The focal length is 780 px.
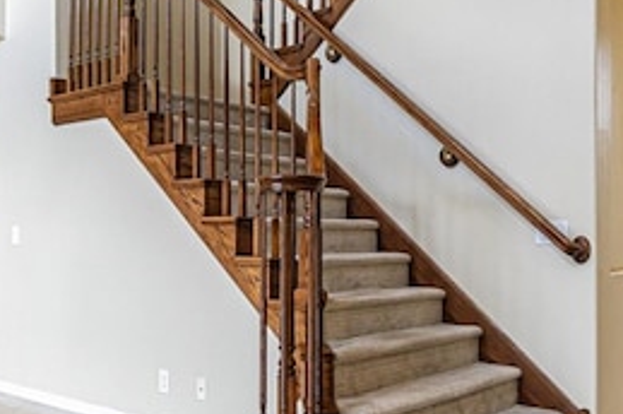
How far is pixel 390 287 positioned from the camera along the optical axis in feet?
14.2

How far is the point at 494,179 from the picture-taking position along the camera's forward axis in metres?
3.94

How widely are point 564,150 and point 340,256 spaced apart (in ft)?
4.09

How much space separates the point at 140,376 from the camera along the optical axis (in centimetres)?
433

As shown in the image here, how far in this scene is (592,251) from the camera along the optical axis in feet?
12.4

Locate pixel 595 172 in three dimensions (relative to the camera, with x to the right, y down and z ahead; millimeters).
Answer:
(1379, -166, 3775)

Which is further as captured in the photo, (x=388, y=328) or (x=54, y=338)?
(x=54, y=338)

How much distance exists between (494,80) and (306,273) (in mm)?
1742

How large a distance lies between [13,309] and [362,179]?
256cm

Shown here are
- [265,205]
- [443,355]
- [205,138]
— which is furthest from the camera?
[205,138]

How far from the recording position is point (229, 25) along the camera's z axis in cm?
378

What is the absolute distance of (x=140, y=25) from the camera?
468 centimetres

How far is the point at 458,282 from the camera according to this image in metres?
4.30

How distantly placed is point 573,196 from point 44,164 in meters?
3.27

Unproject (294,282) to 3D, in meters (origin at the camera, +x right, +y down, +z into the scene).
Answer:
(-0.06, 0.30, 3.07)

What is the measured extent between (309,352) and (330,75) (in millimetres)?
2338

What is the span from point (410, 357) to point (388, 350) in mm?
213

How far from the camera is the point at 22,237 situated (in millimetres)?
5253

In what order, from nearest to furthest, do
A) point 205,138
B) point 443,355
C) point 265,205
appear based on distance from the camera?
point 265,205 < point 443,355 < point 205,138

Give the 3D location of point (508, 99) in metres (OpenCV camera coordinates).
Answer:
(1.03, -0.55, 4.07)

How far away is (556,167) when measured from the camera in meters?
3.89

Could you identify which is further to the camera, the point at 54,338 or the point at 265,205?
the point at 54,338

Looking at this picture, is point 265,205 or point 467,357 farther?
point 467,357
